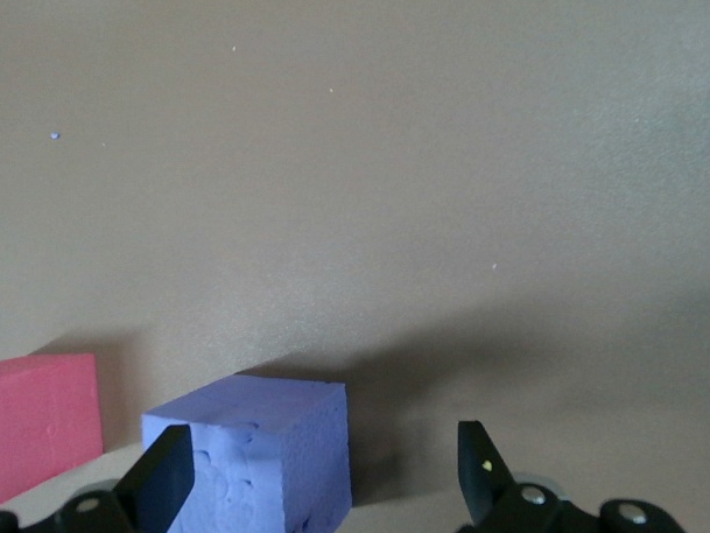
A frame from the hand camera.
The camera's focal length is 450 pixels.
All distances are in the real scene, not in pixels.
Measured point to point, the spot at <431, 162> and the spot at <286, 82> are 80mm apart.
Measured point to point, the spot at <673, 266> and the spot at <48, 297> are 319mm apart.
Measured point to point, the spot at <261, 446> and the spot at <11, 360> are 197mm apart.
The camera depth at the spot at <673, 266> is 160mm.
